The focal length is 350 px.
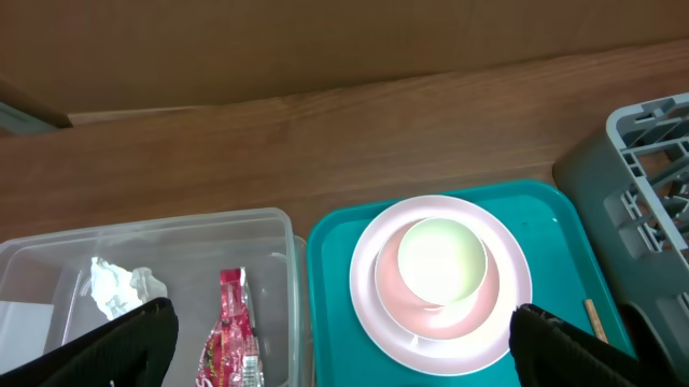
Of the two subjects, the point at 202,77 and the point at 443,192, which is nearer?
the point at 443,192

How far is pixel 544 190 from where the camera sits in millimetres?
396

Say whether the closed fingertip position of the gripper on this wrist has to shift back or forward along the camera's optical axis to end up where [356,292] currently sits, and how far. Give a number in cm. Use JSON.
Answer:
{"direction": "forward", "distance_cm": 27.6}

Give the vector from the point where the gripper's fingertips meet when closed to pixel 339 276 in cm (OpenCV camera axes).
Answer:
(-0.6, 5.9, 30.2)

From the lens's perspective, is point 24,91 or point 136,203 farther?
point 24,91

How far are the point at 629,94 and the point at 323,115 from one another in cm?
40.1

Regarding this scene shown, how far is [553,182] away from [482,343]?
210 millimetres

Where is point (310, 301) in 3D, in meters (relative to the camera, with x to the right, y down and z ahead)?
(-0.039, 0.117, 0.383)

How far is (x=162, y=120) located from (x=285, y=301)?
0.340 meters

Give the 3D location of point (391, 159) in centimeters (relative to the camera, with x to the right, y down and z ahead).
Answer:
(5.9, -4.6, 45.4)

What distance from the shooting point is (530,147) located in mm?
435

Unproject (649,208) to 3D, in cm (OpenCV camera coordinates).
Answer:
(25.5, 1.1, 29.0)

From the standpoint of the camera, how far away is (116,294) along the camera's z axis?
36.1cm

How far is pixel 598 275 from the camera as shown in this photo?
35.2 cm

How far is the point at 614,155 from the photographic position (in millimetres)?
314

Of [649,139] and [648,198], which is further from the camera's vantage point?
[649,139]

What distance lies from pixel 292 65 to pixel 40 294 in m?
0.405

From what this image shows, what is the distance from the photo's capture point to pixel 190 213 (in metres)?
0.461

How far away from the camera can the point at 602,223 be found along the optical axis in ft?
1.141

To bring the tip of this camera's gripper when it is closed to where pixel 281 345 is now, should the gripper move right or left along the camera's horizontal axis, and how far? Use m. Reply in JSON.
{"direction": "left", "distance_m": 0.069}

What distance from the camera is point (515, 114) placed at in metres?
0.456

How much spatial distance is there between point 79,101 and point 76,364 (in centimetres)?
65.8

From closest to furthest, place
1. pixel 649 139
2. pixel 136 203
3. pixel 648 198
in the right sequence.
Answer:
pixel 648 198, pixel 649 139, pixel 136 203

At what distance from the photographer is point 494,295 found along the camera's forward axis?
0.346 m

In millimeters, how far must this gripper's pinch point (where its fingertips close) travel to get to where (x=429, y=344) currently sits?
293

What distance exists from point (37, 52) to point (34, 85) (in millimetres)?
97

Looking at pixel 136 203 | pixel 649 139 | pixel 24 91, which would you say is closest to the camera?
pixel 649 139
